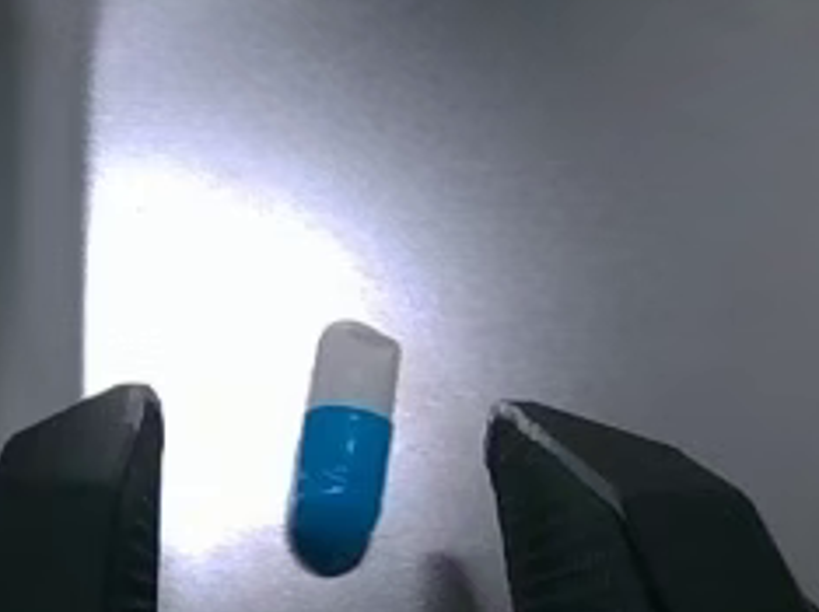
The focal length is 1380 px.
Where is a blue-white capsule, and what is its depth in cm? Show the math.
Location: (355, 361)
Edges: (326, 575), (361, 326)
Apparent size = √((361 − 326)² + (575 − 326)²) = 251 px
Actual size ≈ 2.4 cm
Depth = focal length × actual size ÷ apparent size = 1380 × 2.4 ÷ 251 = 13.2 cm
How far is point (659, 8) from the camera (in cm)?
14.7
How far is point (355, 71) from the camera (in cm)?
14.1
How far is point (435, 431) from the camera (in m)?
0.12
